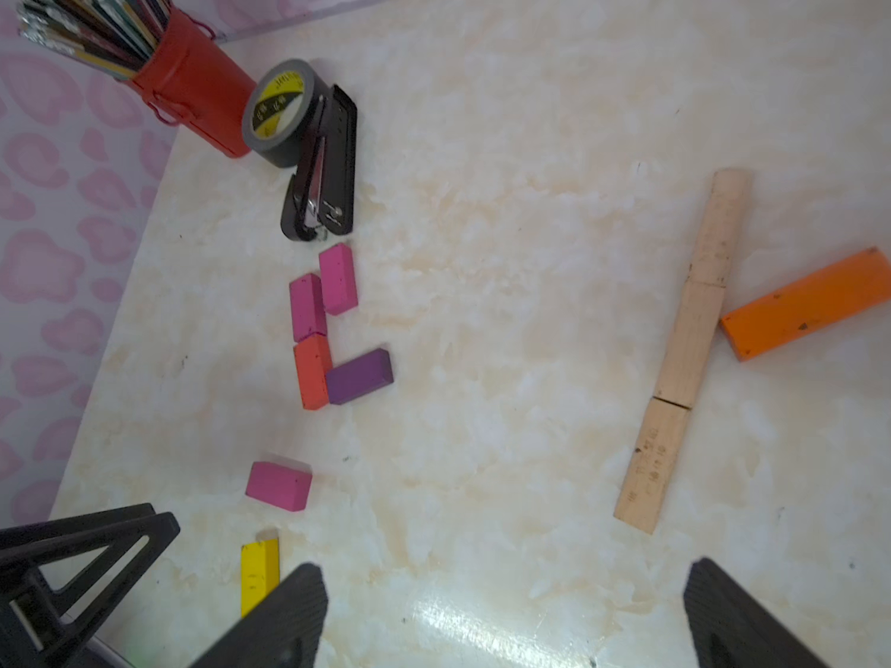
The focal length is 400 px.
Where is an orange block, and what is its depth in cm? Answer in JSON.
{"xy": [856, 283], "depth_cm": 23.1}
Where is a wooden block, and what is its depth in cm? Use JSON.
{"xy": [666, 419], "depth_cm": 25.2}
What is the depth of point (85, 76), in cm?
53.6
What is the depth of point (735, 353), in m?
0.257
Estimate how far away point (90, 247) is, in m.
0.562
